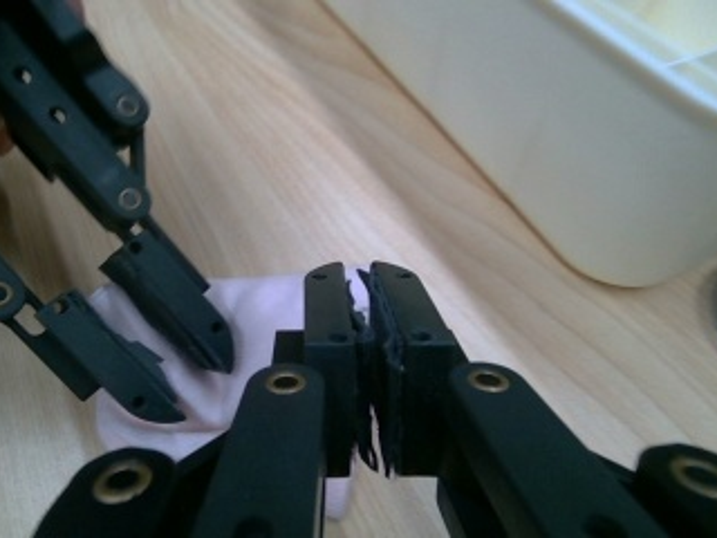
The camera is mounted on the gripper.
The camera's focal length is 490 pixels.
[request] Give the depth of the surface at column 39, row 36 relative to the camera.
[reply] ~4.0 in
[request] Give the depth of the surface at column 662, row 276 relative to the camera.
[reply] ~6.8 in
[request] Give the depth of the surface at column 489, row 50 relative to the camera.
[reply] ~6.8 in
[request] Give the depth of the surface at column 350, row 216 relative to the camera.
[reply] ~7.5 in
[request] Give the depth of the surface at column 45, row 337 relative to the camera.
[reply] ~3.9 in
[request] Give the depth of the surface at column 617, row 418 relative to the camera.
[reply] ~6.1 in
